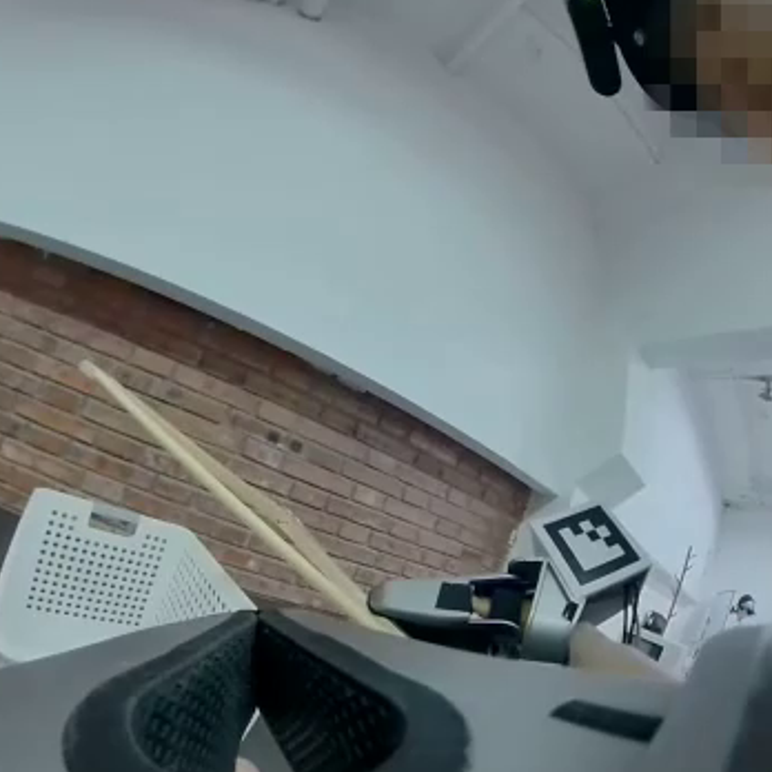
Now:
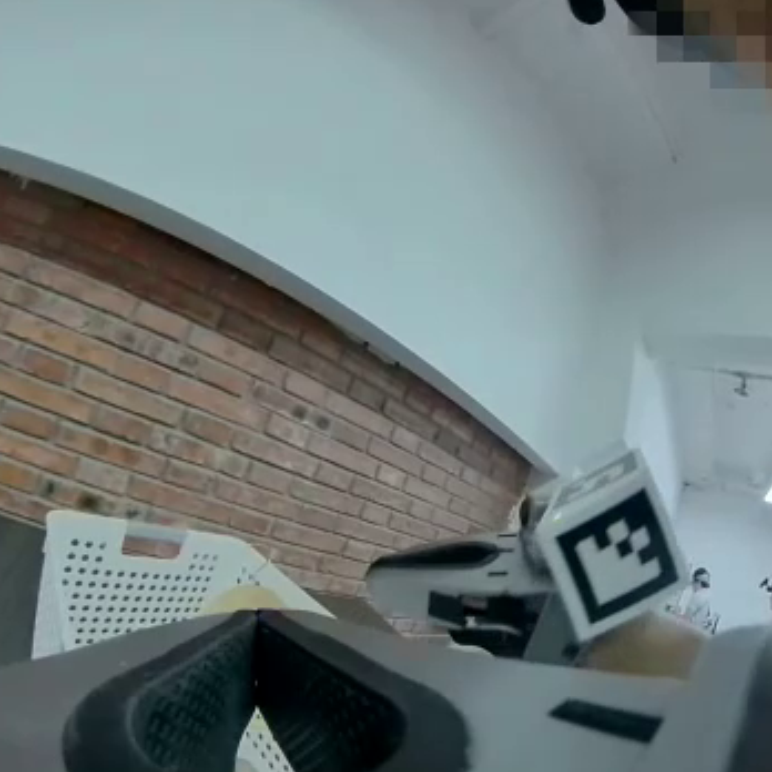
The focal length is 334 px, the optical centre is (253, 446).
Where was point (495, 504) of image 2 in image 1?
[491, 527]
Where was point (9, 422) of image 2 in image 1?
[31, 441]
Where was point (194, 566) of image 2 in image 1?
[146, 545]
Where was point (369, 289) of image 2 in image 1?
[324, 326]
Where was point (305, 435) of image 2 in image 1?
[278, 457]
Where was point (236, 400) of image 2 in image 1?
[215, 426]
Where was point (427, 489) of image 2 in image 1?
[409, 510]
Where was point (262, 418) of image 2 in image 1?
[239, 441]
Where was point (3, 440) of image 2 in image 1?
[26, 455]
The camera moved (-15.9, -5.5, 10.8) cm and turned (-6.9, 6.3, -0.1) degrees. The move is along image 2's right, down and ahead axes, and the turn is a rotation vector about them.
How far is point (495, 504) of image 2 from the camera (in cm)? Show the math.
Same point in image 1: (491, 527)
Lens distortion: too large to triangulate
Estimated depth ~ 115.4 cm
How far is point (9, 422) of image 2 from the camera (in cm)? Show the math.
Same point in image 1: (31, 441)
Lens distortion: too large to triangulate
Estimated depth ~ 59.9 cm
